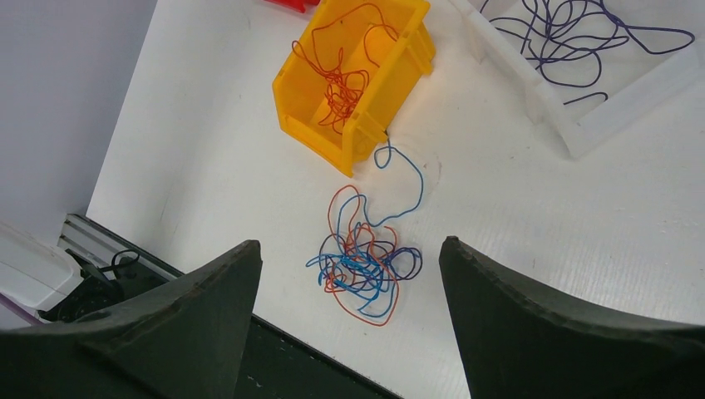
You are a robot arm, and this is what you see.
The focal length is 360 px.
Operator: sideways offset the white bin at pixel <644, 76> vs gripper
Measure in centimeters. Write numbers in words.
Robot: right: twenty-three centimetres
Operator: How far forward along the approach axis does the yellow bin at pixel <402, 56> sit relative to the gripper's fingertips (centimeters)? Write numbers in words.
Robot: twenty-five centimetres
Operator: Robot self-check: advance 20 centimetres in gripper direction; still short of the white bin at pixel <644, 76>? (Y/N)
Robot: N
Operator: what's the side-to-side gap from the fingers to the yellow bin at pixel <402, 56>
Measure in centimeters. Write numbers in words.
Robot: right: five centimetres
